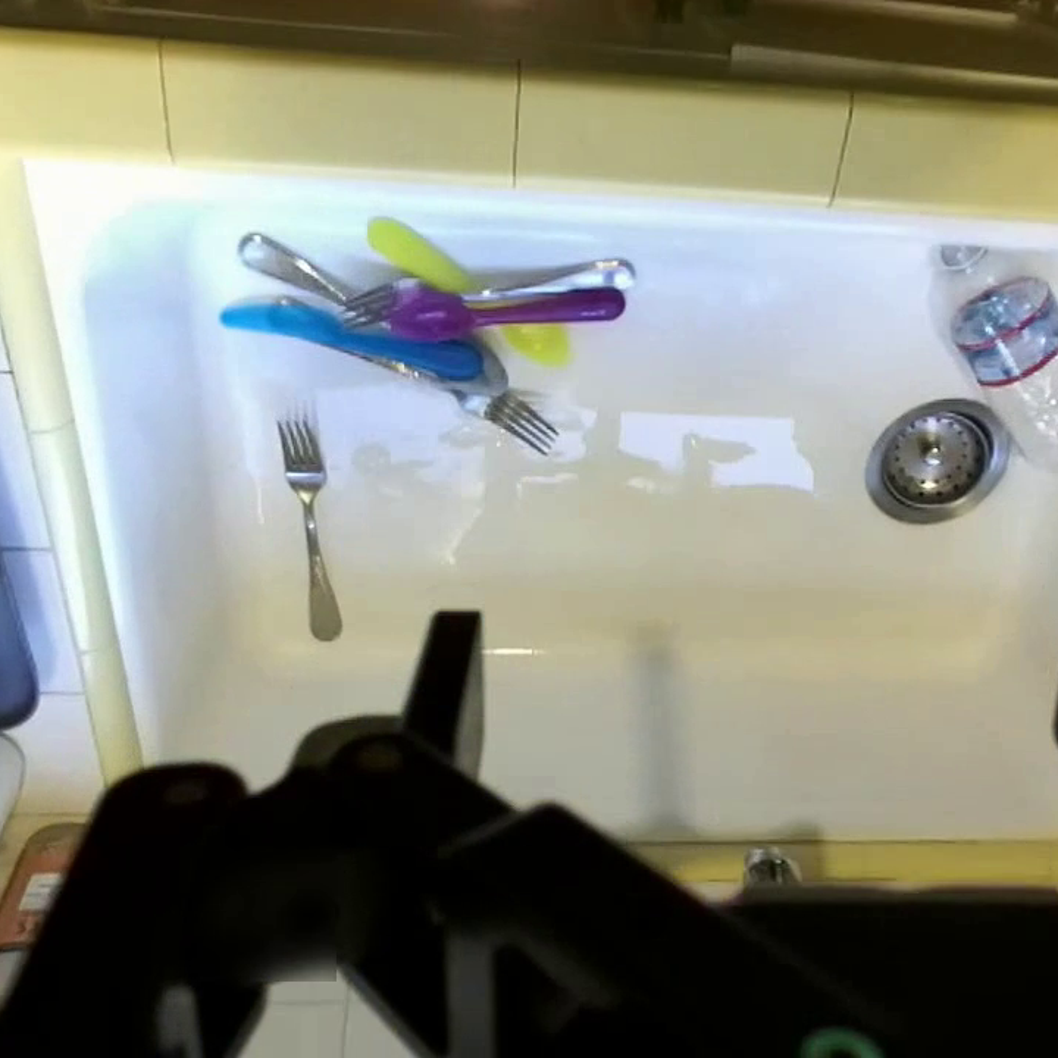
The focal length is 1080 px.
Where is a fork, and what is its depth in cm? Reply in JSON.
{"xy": [303, 460], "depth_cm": 77.1}
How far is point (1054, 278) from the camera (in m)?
0.73
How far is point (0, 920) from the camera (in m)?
0.66
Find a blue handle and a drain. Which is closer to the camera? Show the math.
Blue handle: pixel (284, 318), depth ≈ 70.9 cm
Drain: pixel (938, 457), depth ≈ 82.3 cm
Compare the depths: 70.9 < 82.3
Closer to the camera: blue handle
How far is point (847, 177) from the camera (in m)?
0.51
